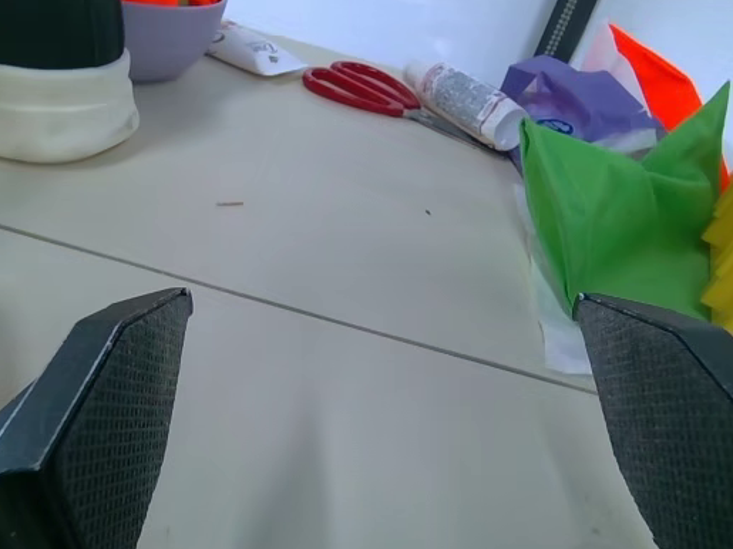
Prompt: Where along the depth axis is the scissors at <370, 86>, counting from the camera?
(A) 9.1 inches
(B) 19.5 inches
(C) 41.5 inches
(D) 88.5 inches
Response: B

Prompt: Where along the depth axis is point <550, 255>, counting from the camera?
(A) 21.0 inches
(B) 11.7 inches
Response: B

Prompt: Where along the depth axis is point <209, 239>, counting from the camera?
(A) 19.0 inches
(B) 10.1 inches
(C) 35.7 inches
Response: B

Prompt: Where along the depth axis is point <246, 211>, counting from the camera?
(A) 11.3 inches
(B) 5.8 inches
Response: A

